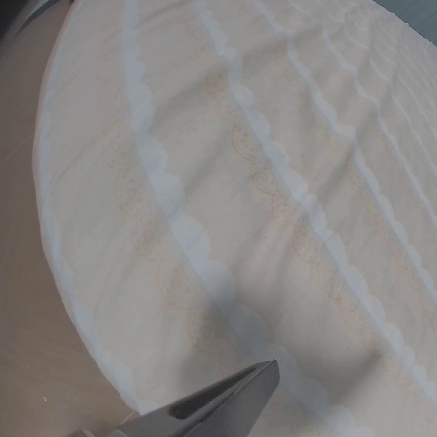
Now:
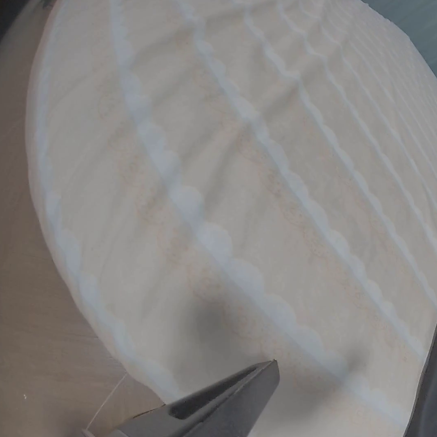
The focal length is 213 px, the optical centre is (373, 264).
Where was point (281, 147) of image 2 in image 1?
[338, 235]
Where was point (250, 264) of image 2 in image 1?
[313, 379]
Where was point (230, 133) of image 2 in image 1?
[284, 225]
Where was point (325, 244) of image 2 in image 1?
[381, 340]
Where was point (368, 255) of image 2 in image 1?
[418, 339]
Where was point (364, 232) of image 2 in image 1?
[415, 317]
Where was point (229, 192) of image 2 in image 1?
[289, 305]
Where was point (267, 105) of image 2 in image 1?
[321, 179]
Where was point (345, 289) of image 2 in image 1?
[396, 381]
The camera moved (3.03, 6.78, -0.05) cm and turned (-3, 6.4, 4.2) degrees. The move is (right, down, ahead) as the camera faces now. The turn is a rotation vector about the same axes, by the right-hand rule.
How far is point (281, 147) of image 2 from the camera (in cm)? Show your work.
In image 1: (338, 235)
Lens distortion: too large to triangulate
Depth by eye ≈ 15.1 cm
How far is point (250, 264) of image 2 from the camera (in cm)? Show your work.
In image 1: (313, 379)
Lens distortion: too large to triangulate
Depth by eye ≈ 11.9 cm
